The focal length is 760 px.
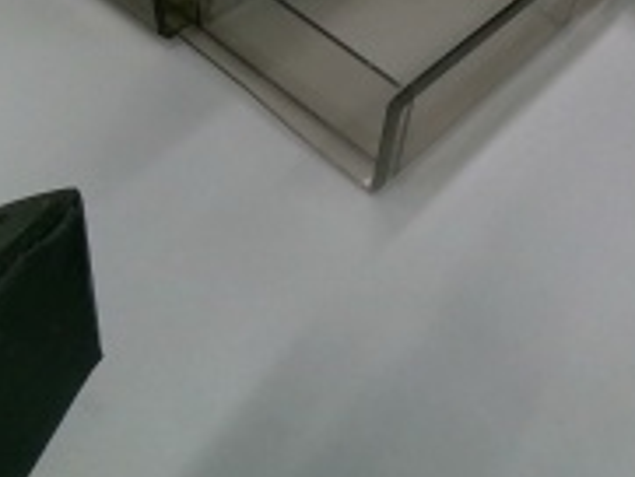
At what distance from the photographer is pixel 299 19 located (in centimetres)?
15.6

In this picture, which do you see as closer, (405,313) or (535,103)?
(405,313)

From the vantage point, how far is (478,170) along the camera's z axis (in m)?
0.175

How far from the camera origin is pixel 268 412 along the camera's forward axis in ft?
0.469

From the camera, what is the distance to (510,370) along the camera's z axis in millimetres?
149

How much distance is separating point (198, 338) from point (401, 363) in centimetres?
3.9

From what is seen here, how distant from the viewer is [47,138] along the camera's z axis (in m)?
0.175

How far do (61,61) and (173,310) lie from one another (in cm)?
7.5

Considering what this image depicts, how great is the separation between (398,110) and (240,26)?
50 millimetres

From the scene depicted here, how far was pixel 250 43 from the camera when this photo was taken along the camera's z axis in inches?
7.06

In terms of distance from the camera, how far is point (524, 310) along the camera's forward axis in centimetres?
15.6

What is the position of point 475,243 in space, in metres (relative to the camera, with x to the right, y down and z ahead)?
(0.034, 0.001, 0.165)

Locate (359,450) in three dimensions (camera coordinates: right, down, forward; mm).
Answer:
(8, 38, 140)

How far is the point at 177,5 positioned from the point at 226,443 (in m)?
0.106

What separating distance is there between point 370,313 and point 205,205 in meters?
0.043

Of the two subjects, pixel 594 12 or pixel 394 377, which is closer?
pixel 394 377

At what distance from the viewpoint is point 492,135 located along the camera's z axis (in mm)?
181

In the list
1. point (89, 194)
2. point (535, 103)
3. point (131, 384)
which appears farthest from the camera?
point (535, 103)

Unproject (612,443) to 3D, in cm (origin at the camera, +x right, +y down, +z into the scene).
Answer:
(5.5, 3.8, 14.2)

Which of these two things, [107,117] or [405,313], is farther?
[107,117]

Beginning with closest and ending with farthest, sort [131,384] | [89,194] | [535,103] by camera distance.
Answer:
1. [131,384]
2. [89,194]
3. [535,103]

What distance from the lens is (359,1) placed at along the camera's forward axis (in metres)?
0.205

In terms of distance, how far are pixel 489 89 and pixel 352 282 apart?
0.220ft
